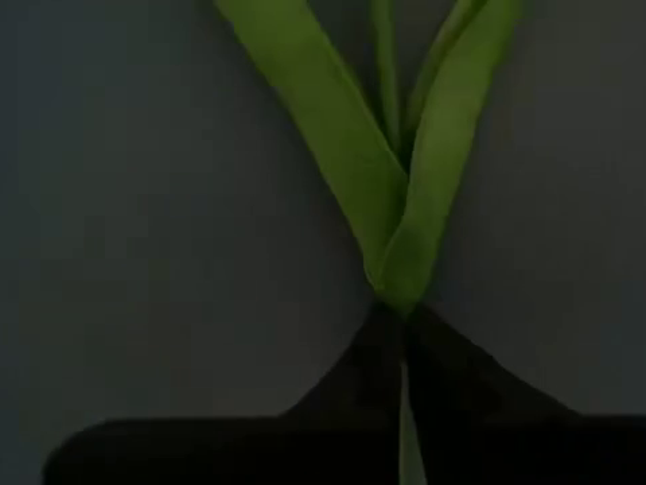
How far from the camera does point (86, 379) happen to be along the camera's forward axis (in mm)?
121

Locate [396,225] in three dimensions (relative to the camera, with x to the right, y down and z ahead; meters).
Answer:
(0.017, -0.004, 0.098)

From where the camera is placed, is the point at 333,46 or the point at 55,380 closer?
the point at 333,46

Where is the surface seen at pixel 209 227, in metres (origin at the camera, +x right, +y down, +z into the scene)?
(-0.027, -0.004, 0.107)

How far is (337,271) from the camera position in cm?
10.7

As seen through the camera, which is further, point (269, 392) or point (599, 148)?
point (269, 392)

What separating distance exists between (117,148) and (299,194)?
0.042 meters

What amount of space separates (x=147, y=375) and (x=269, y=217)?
5.5cm

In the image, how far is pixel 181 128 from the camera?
101 mm

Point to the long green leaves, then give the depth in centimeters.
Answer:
[338,123], 9.5 centimeters

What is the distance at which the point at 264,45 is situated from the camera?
0.312ft

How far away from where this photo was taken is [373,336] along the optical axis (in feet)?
0.268

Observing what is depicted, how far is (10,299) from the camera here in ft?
0.377

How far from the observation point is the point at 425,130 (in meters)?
0.093

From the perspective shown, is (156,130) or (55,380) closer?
(156,130)

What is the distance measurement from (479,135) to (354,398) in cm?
6.5

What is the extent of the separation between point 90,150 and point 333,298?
65 mm

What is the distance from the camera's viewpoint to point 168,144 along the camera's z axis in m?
0.102
